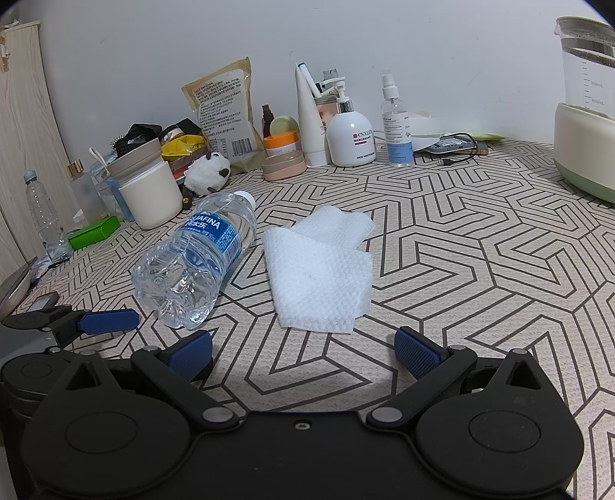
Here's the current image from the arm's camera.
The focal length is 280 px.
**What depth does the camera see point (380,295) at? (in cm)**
18.3 cm

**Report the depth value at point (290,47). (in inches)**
18.7 in

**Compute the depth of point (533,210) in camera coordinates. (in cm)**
21.0 cm

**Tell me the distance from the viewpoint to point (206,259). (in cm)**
19.6 cm

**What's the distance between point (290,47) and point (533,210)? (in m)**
0.548 m

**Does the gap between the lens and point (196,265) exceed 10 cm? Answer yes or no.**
yes

